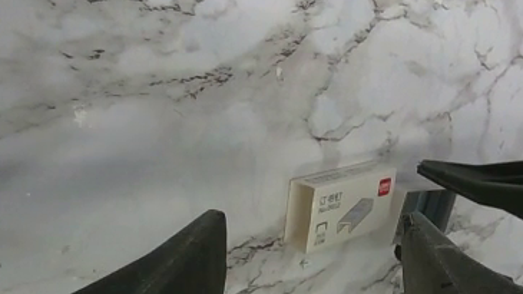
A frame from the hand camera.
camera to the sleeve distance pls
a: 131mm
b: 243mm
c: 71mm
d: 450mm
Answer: b: 243mm
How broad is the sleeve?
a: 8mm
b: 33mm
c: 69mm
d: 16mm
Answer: b: 33mm
